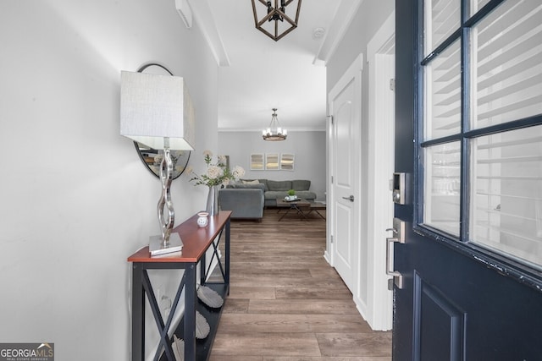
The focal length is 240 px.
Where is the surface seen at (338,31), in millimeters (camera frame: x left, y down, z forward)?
(-684, -1515, 2396)

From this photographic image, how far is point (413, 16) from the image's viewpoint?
729 mm

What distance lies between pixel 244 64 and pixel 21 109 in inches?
122

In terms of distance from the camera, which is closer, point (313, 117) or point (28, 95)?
point (28, 95)

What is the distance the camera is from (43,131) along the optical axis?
29.0 inches

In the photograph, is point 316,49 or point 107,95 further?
point 316,49

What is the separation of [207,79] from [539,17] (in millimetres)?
2516

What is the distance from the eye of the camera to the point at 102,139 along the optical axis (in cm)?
98

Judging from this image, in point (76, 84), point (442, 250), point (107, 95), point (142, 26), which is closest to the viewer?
point (442, 250)

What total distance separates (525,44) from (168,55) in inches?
68.7

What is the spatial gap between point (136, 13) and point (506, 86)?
1.55 meters

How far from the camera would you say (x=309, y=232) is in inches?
179

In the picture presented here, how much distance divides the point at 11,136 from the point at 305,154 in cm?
801

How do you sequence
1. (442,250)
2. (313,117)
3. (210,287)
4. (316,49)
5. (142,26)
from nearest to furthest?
(442,250) → (142,26) → (210,287) → (316,49) → (313,117)

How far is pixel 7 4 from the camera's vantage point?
646mm

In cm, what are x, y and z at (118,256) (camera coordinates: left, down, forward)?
(71, 35, 109)

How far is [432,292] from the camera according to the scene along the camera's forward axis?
0.64 meters

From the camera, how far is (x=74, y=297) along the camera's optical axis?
0.85m

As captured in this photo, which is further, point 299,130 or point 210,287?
point 299,130

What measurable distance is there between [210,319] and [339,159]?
194 cm

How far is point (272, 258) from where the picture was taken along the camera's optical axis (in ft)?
10.4

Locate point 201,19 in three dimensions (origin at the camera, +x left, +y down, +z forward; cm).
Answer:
(65, -152, 223)

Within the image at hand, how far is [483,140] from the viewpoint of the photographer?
0.52 metres
